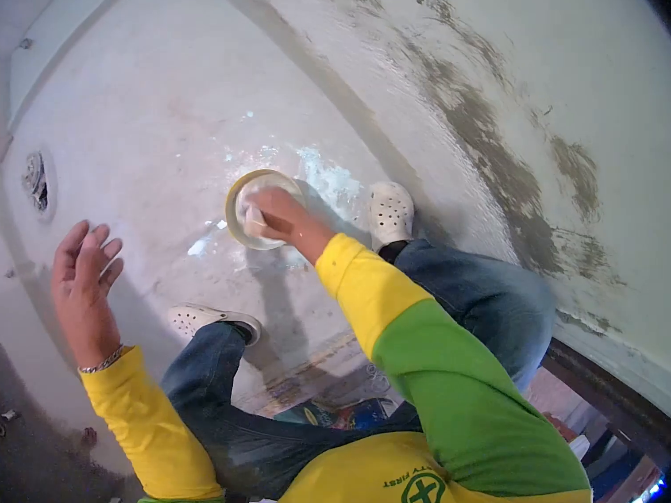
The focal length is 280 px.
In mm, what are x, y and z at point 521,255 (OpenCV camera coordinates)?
(279, 6, 341)

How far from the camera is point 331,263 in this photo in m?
0.34

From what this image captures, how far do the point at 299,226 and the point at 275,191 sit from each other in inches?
2.64

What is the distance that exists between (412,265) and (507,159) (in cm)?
28.4

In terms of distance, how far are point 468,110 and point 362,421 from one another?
2.290ft

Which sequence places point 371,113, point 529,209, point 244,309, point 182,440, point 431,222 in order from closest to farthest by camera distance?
point 182,440, point 529,209, point 371,113, point 431,222, point 244,309

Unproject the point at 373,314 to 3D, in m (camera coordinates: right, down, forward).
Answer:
(0.043, 0.070, 0.300)

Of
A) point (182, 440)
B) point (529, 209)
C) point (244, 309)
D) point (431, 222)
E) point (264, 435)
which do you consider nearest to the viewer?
point (182, 440)

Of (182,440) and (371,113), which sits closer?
(182,440)

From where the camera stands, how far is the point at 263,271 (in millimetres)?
711

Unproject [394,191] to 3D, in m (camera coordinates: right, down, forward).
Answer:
(0.134, -0.135, 0.600)

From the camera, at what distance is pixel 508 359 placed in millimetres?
264

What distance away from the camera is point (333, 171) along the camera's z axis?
0.68 metres

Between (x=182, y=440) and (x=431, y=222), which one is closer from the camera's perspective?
(x=182, y=440)

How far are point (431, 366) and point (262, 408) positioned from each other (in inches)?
24.80

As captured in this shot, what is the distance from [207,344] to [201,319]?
7.02 inches

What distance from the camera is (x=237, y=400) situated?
67.3 cm

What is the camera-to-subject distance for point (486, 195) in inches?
13.56

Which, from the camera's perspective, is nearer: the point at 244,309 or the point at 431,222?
the point at 431,222

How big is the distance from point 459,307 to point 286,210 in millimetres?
290

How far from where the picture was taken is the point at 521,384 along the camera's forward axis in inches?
10.11

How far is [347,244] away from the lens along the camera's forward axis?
357 mm

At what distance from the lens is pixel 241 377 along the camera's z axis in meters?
0.71
